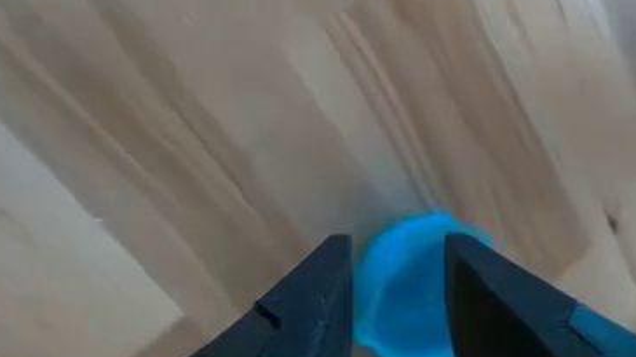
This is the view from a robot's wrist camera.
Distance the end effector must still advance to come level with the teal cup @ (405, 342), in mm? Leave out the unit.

91

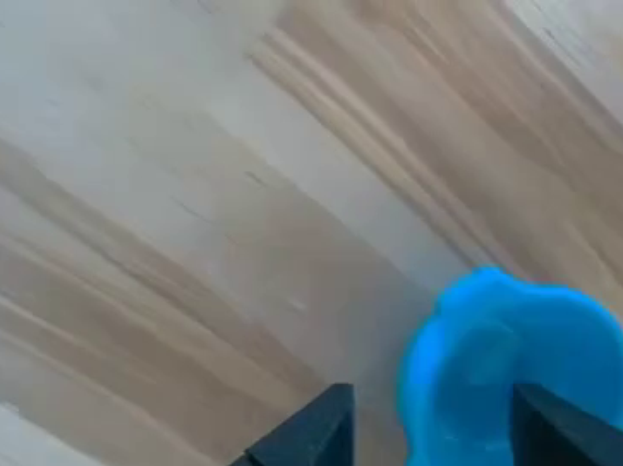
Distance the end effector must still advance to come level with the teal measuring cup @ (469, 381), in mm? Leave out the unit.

42

